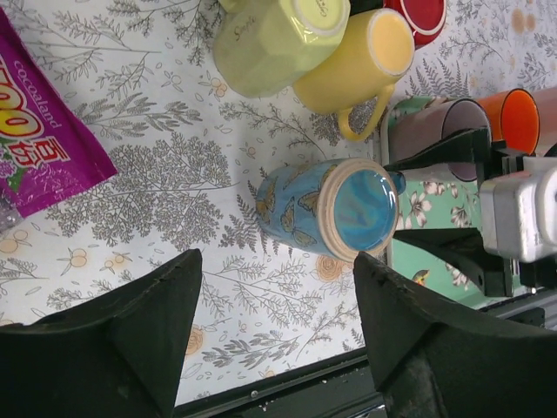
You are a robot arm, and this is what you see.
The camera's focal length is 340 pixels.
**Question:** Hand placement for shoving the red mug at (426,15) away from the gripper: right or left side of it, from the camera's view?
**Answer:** left

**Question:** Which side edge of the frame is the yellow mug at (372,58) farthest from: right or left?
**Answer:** left

